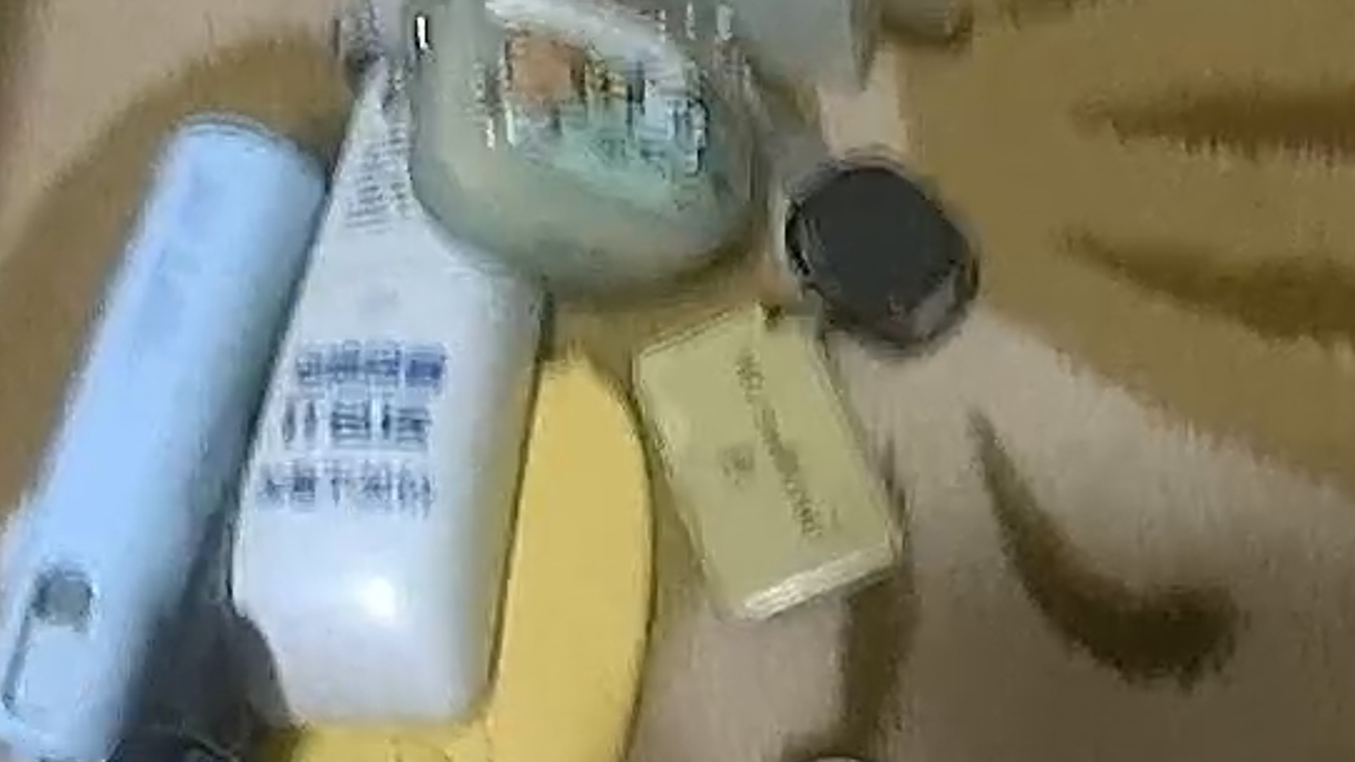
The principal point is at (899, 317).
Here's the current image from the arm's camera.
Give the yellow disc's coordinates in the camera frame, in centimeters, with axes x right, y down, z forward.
(-5.4, 5.1, 22.1)
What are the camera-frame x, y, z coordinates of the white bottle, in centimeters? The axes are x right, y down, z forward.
(-7.4, 2.4, 21.5)
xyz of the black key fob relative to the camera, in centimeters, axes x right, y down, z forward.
(-0.1, -0.7, 24.6)
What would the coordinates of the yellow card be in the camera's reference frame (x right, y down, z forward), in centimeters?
(-1.9, 2.6, 23.7)
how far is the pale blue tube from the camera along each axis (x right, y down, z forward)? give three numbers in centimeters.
(-11.5, 2.2, 21.7)
